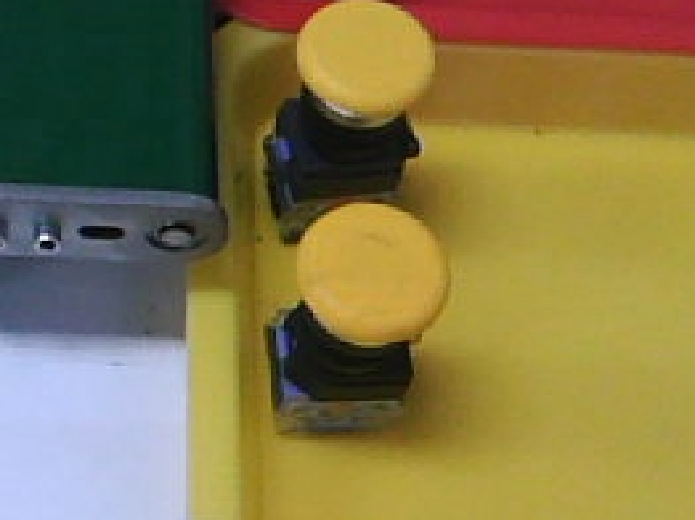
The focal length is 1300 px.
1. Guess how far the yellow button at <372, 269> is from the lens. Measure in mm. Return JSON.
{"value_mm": 315}
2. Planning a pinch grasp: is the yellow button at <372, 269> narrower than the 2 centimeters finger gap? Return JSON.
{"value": false}
